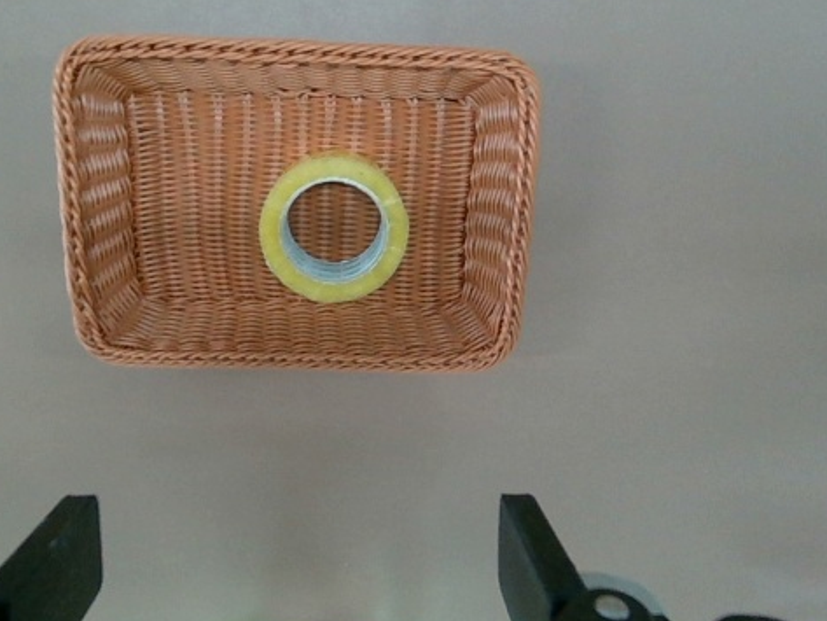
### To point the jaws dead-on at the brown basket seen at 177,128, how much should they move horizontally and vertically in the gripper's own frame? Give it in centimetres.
left: 12.2 centimetres, then up: 12.8 centimetres

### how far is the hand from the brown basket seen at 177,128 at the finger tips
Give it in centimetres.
around 42.1 centimetres

